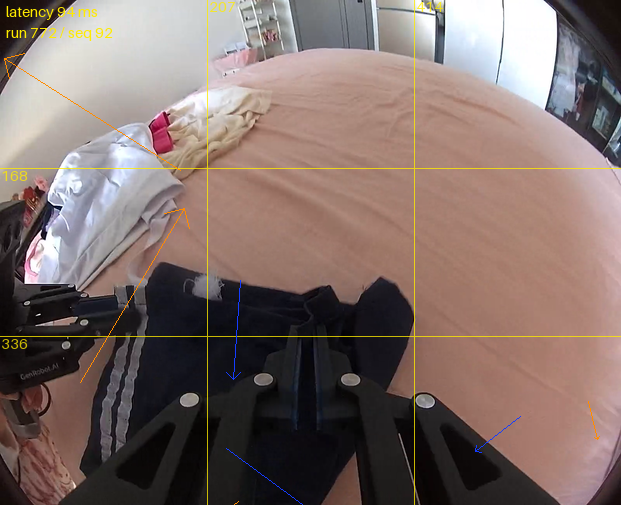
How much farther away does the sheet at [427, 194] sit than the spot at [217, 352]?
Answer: Around 63mm.
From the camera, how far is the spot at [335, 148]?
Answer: Around 250mm.
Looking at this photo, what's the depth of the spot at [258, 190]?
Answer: Around 225mm.
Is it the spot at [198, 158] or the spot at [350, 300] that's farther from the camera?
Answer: The spot at [198, 158].
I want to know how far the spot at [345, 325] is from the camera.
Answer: Around 127mm.
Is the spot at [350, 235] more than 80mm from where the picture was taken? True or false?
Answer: True.
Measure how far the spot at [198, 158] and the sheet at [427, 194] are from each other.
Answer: Around 268mm.
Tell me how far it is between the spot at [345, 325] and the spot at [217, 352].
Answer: Around 78mm.
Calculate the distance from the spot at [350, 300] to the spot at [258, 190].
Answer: Around 143mm.
